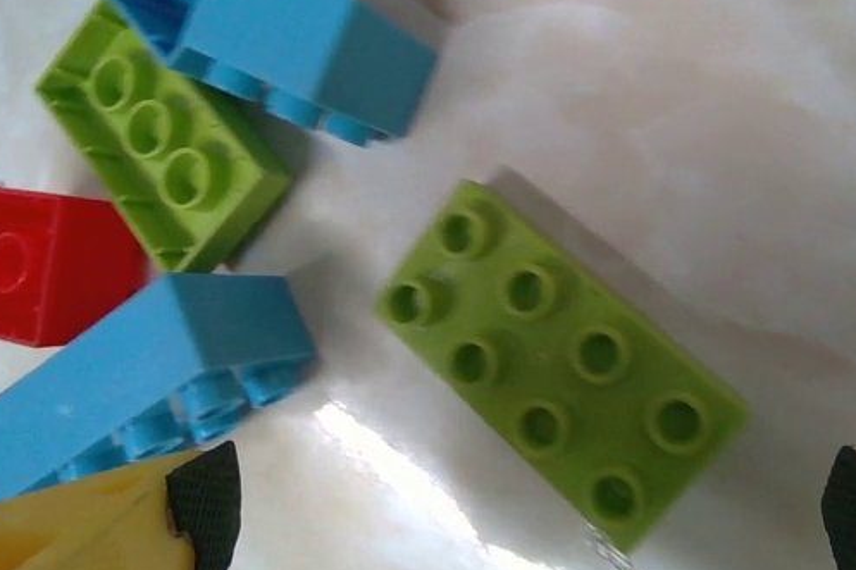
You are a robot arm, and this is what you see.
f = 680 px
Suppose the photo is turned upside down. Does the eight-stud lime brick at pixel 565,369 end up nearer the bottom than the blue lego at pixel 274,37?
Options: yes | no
no
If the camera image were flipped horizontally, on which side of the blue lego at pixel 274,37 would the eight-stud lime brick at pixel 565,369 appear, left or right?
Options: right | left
left
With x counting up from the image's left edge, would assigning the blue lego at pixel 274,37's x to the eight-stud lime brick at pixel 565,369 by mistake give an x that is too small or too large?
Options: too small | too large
too small
